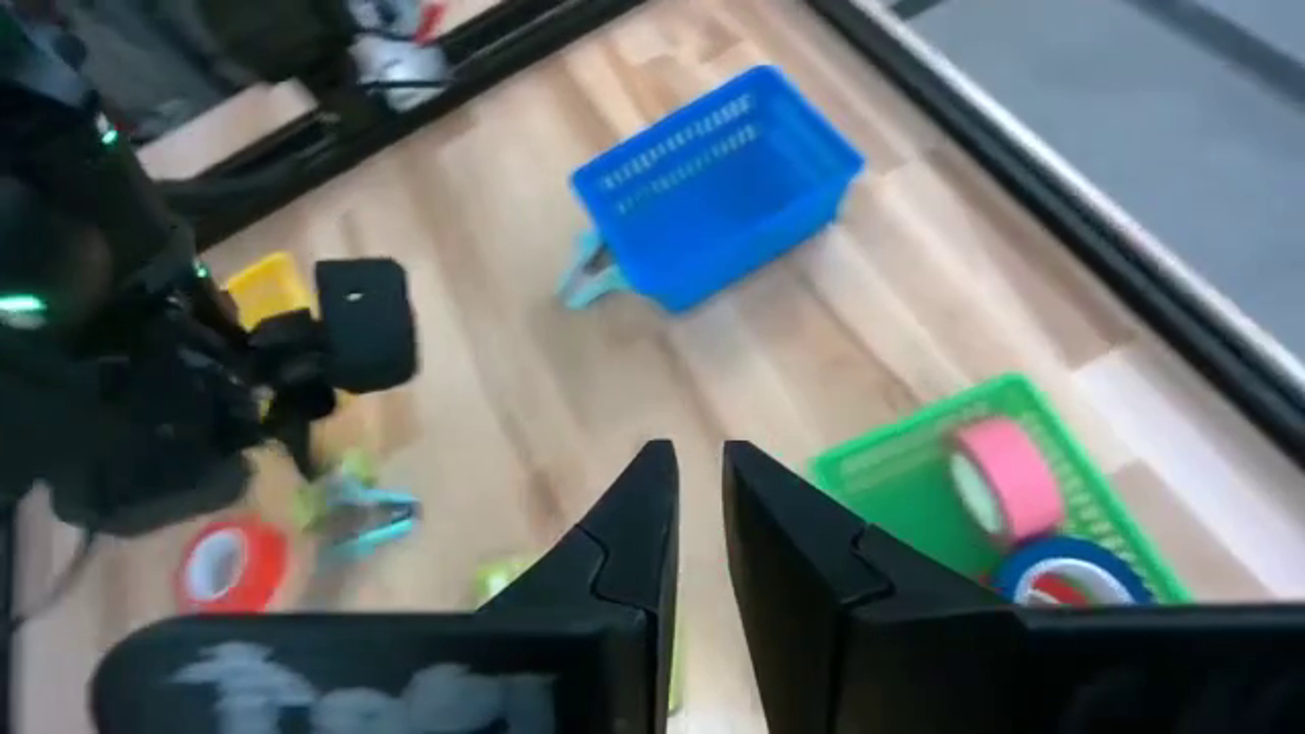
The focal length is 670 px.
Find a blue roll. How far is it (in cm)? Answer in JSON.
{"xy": [1065, 571], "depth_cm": 28.2}
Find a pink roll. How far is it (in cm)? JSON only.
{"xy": [1004, 480], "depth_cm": 29.2}
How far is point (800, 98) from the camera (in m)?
0.418
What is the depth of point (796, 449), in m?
0.385
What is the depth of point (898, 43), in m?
0.477
